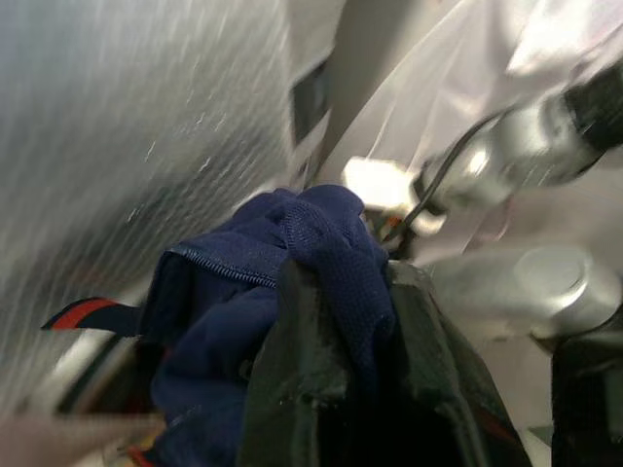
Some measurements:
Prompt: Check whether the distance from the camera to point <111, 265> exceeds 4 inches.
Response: yes

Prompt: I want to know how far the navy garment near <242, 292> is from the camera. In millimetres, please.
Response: About 111 millimetres from the camera.

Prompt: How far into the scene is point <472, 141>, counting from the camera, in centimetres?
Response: 31.4 centimetres, roughly.

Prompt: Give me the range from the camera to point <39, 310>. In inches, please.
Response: 7.9 inches, roughly.

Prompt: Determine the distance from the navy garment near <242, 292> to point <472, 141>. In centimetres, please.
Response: approx 26.4 centimetres

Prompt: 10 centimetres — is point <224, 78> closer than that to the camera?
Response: no

